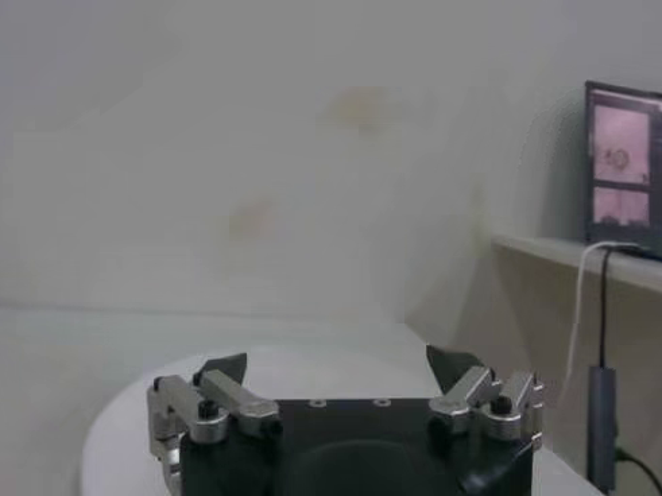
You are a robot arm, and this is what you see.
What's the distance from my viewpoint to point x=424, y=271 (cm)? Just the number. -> 74
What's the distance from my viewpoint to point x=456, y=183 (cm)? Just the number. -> 73
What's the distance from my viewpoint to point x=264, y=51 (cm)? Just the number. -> 63
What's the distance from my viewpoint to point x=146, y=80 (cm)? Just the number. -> 60
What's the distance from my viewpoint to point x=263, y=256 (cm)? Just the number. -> 67
